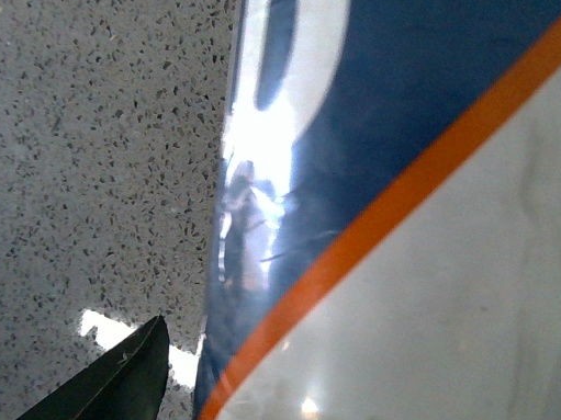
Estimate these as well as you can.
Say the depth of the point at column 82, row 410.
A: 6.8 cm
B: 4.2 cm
A: 6.8 cm
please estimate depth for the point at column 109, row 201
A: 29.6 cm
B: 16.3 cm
B: 16.3 cm
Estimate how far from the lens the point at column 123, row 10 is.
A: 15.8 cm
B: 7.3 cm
A: 15.8 cm
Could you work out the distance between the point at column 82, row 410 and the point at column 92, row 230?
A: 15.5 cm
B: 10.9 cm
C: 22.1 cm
B: 10.9 cm
